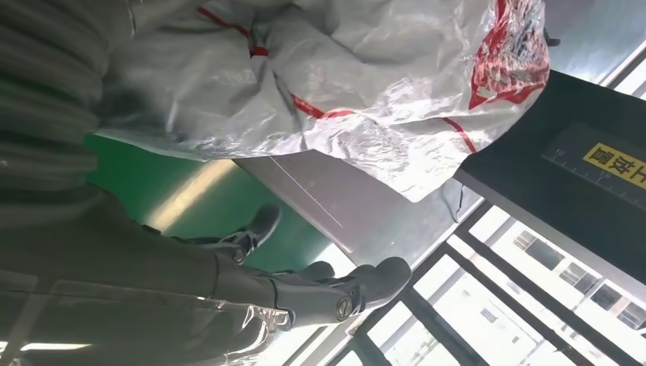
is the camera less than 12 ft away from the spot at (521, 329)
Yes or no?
Yes.

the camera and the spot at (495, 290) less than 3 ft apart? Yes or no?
No.

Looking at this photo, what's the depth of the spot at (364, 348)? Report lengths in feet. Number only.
8.6

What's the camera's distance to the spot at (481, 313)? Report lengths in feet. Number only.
8.1

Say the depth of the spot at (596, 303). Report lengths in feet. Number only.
7.6

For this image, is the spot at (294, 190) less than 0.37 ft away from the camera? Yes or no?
No.

